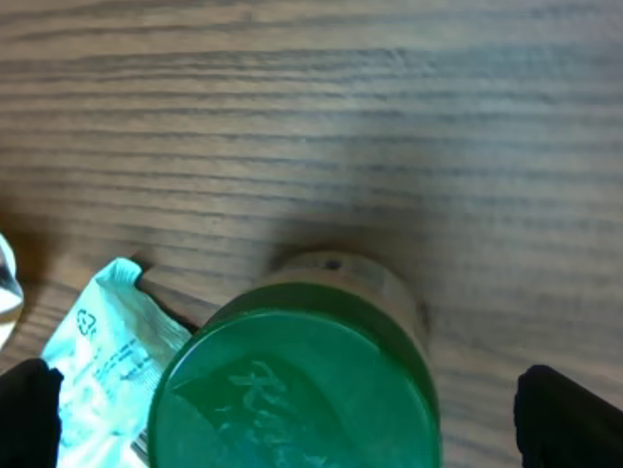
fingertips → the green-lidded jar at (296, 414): 2.7 cm
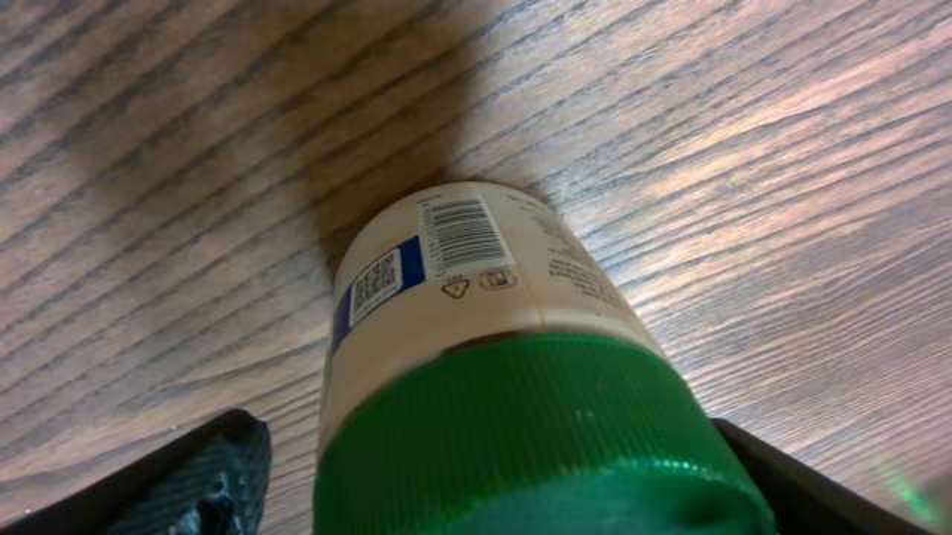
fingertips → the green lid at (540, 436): 4.5 cm
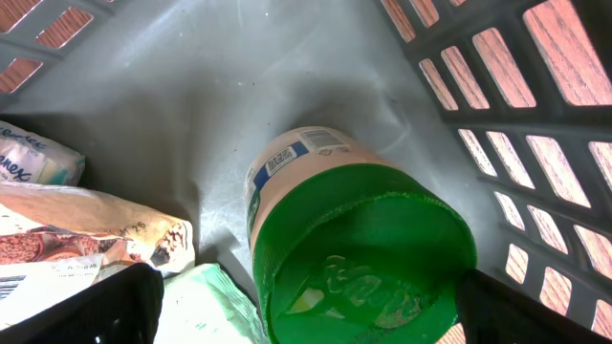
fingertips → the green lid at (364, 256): 2.2 cm
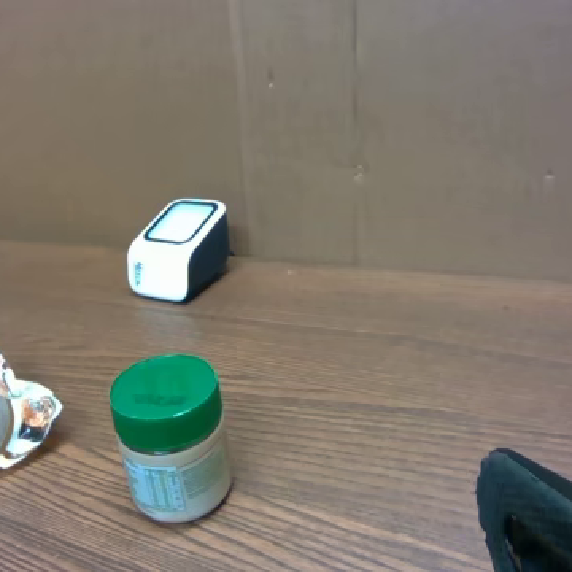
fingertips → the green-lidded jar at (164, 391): 21.6 cm
